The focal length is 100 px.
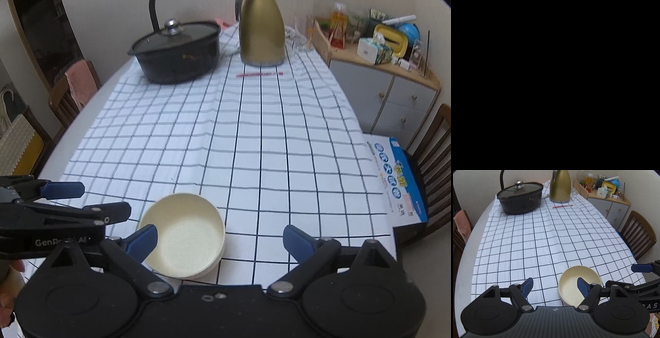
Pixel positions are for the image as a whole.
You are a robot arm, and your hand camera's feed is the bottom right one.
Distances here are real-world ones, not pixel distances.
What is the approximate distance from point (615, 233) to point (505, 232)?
0.53 metres

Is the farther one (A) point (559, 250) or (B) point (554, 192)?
(B) point (554, 192)

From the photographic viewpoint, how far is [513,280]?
271mm

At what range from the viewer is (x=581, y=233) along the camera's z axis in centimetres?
40.0

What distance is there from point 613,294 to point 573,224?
41.1cm

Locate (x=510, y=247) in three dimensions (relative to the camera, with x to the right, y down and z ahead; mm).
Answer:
(-171, -32, 340)

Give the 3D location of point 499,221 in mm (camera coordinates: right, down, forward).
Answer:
(-299, -185, 434)

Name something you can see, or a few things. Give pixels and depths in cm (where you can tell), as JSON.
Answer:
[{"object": "checked cloth", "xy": [543, 242], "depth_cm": 36.0}, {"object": "black lidded pot", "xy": [520, 198], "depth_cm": 37.5}, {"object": "table", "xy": [466, 252]}, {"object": "red pen", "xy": [562, 206], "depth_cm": 52.7}, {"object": "gold jug", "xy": [560, 187], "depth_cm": 47.0}]

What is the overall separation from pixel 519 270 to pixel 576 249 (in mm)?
211

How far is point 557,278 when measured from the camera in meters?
0.28

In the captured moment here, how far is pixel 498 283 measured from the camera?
0.26 meters

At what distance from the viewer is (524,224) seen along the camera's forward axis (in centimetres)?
41.7

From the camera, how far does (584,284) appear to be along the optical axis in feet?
0.36

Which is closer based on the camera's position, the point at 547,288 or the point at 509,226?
the point at 547,288

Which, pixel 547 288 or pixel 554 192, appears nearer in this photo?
pixel 547 288

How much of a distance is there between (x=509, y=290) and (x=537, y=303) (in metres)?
0.18

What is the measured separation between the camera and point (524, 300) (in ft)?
0.23

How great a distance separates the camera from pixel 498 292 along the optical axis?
75 mm
